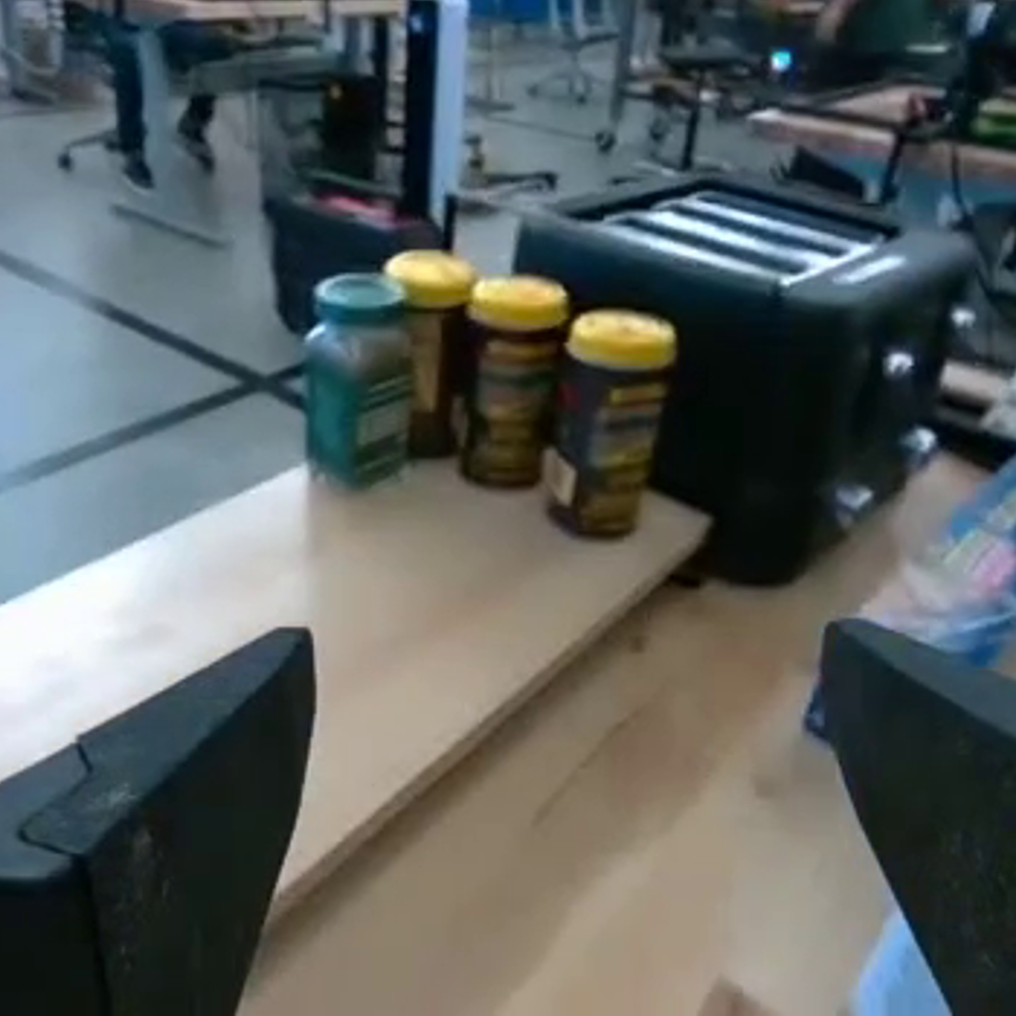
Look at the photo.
Which horizontal direction does the green-lidded jar at (358, 349) take toward the yellow-lidded jar at (518, 303) in this image, right or left?
=> right
Looking at the gripper camera image, is the green-lidded jar at (358, 349) narrower than 2 centimetres? True or false?
=> false
